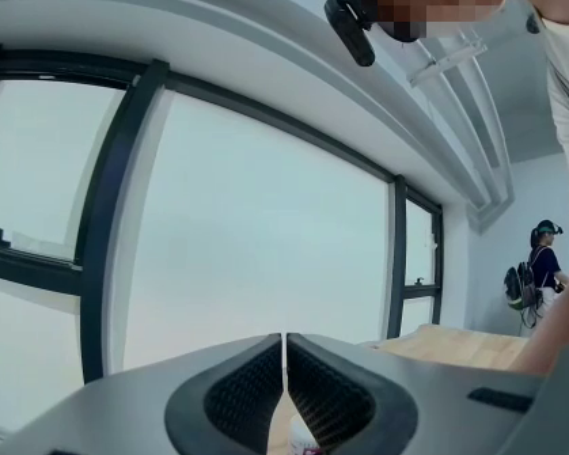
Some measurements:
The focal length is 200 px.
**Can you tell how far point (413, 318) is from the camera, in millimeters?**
1527mm

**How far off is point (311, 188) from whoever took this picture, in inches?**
43.4in

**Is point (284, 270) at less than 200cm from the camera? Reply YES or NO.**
YES

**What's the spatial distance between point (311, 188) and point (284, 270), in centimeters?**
46.7cm

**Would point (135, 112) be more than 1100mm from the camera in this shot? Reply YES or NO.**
NO

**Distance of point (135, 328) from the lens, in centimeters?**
61.5cm

